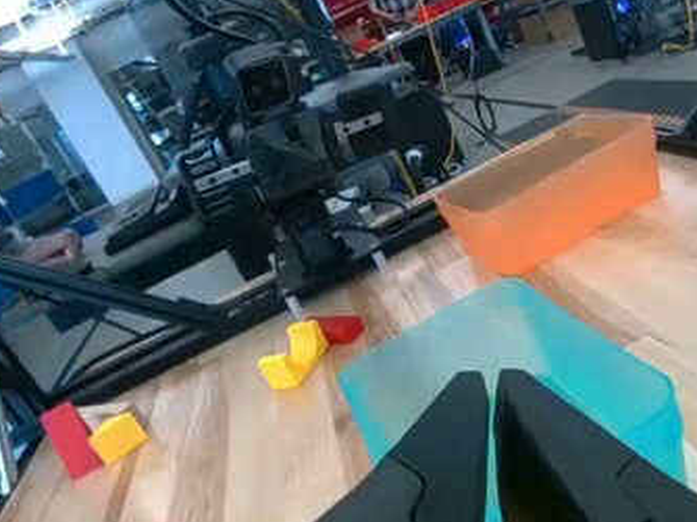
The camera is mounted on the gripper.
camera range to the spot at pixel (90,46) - 456 cm.
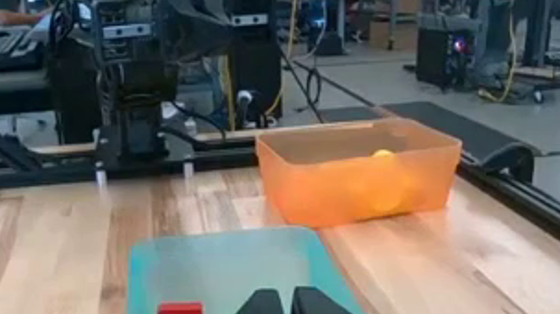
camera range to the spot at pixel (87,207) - 64 cm.
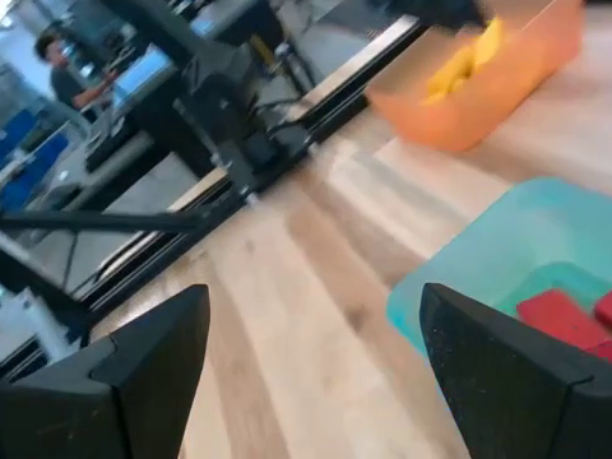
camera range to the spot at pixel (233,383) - 37 cm.
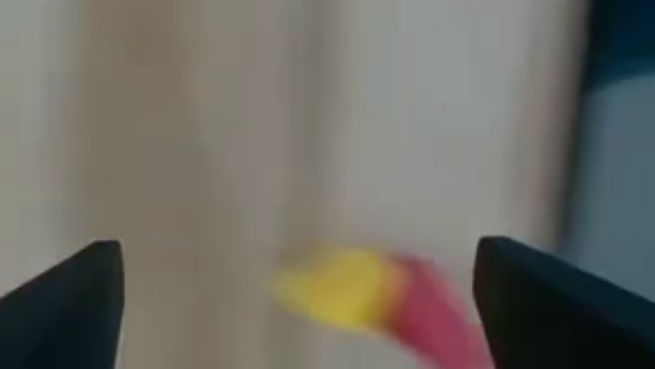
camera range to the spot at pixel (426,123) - 31 cm.
